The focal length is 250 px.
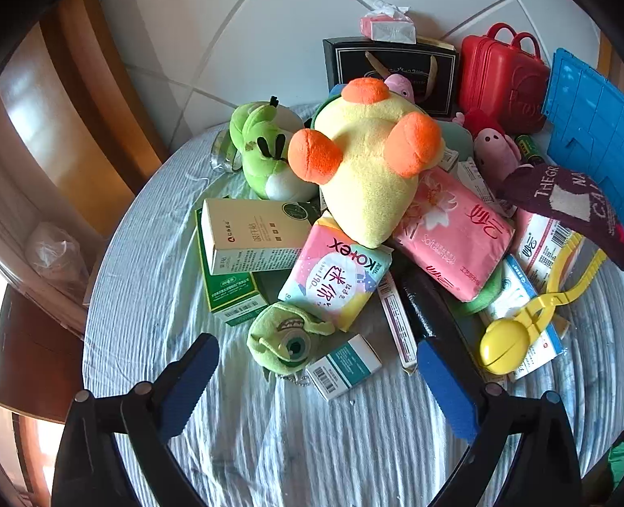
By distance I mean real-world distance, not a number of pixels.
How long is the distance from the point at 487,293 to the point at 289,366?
0.654 feet

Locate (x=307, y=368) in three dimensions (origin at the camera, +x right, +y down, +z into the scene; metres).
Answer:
(-0.004, 0.099, 0.197)

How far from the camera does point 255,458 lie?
17.9 cm

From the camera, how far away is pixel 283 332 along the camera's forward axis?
0.199 metres

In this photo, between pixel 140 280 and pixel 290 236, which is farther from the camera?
pixel 140 280

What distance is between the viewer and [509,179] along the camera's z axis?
20.9 cm

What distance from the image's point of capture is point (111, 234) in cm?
68.4

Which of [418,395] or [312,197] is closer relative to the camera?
[418,395]

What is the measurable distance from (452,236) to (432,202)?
3.5 cm

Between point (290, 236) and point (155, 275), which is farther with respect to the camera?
point (155, 275)

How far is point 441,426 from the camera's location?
172 millimetres

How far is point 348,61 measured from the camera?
0.367 meters

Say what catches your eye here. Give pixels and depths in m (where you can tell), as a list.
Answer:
- yellow plush duck [367,164]: 0.159 m
- small green one-eyed plush [287,340]: 0.198 m
- striped cloth [275,444]: 0.187 m
- Kotex pack [336,276]: 0.206 m
- pink tissue pack [452,232]: 0.191 m
- wooden chair [54,127]

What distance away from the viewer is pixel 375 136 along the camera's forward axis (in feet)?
0.541

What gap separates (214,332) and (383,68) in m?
0.538

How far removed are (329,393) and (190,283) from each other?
0.230 meters

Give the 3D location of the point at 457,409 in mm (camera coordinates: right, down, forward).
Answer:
(53, 56, 65)

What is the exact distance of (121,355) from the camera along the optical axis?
0.256m
